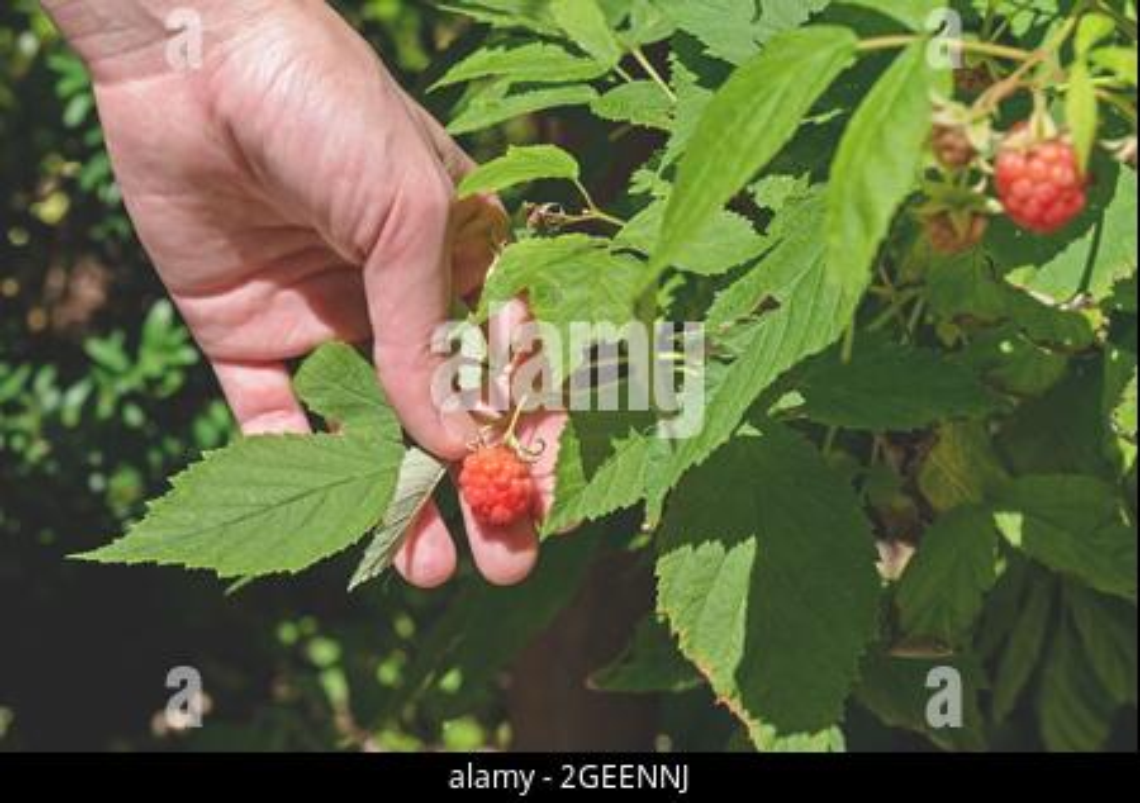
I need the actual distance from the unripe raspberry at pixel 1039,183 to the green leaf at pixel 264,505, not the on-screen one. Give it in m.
0.224 m

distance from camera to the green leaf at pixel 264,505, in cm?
60.4 cm

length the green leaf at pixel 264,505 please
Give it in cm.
7.7 cm

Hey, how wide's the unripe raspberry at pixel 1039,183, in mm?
18 mm

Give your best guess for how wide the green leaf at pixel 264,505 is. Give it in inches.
1.3 in

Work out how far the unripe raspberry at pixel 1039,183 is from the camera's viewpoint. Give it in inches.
17.9 in

